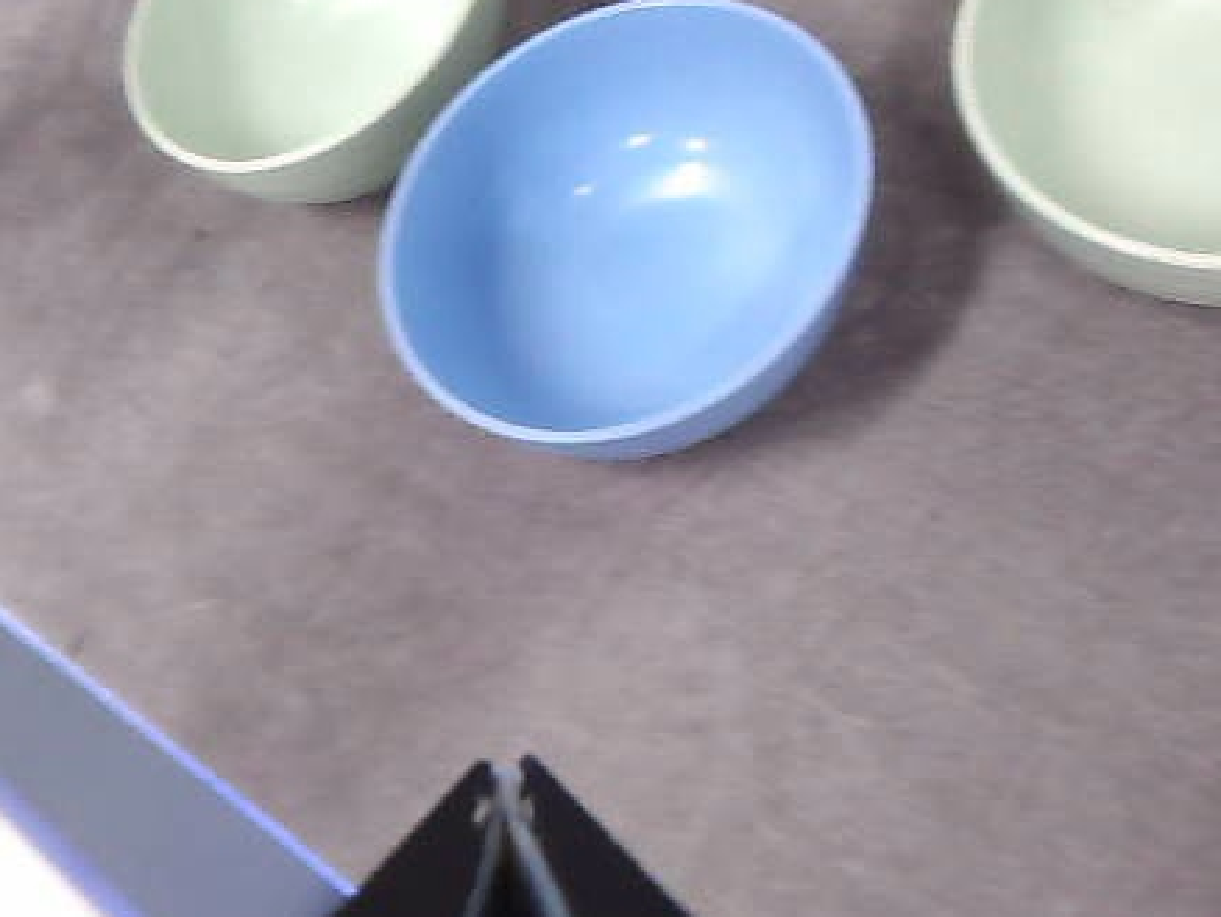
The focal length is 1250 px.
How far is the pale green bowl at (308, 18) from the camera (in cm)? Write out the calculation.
Real span: about 13.0 cm
Edge pixels: (126, 43), (494, 43)
Apparent span = 494 - 126 = 368 px
Distance = focal length * real span / apparent span = 1250 * 13.0 / 368 = 44.2 cm
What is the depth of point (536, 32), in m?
0.447
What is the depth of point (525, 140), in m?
0.388
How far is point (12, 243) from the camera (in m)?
0.511
